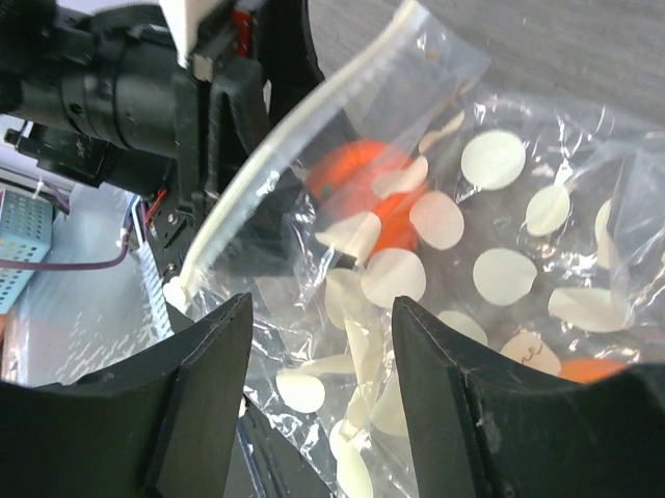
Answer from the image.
Prompt: Report the depth value at pixel <157, 418>.
Response: around 66 mm

Prompt: Report the depth value at pixel <567, 156>.
Response: around 198 mm

Prompt: Report the depth value at pixel <644, 335>.
Response: around 161 mm

Prompt: Report the depth value at pixel <131, 140>.
Response: around 195 mm

